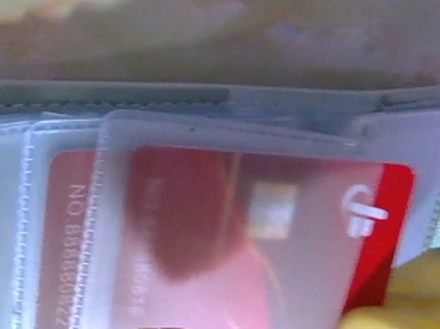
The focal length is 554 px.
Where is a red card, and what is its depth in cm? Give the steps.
Location: (265, 238)
Edge pixels: (121, 243), (388, 271)
Size in pixels = √((388 - 121)² + (271 - 243)²) = 268 px
Physical size ≈ 5.2 cm
Depth = focal length × physical size / size in pixels = 554 × 5.2 / 268 = 10.7 cm
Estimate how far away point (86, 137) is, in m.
0.090
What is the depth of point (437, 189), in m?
0.169
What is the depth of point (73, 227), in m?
0.094
